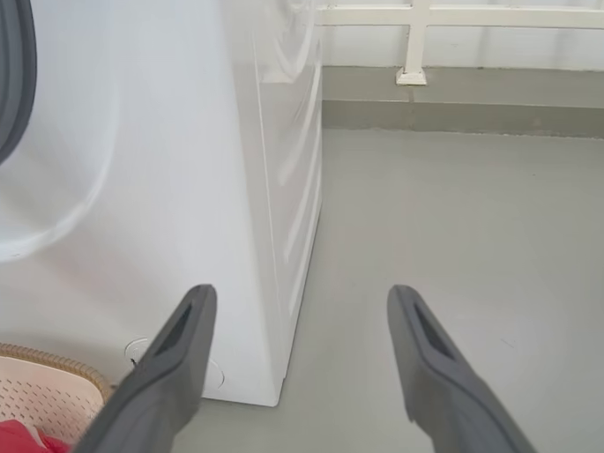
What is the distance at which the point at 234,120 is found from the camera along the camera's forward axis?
0.268 metres

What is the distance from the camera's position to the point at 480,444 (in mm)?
66

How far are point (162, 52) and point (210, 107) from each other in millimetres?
39

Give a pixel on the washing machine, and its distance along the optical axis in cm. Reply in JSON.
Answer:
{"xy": [166, 132], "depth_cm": 27.7}

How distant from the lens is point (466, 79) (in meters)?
1.131

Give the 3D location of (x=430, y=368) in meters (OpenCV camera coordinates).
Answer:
(0.025, 0.027, 0.082)

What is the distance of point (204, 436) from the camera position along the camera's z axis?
0.473m

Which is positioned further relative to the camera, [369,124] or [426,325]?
[369,124]

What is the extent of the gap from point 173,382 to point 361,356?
51.2 centimetres

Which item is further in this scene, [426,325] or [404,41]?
[404,41]

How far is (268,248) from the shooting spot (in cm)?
37.0

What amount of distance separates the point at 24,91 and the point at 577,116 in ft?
3.494

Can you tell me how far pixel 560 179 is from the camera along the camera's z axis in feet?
2.878

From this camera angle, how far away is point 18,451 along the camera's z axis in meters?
0.376

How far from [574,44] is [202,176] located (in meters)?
1.196

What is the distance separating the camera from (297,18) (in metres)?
0.448

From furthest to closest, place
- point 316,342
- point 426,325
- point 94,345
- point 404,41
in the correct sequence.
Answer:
point 404,41 → point 316,342 → point 94,345 → point 426,325

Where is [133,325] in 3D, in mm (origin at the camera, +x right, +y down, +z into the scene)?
(-165, 96, 408)
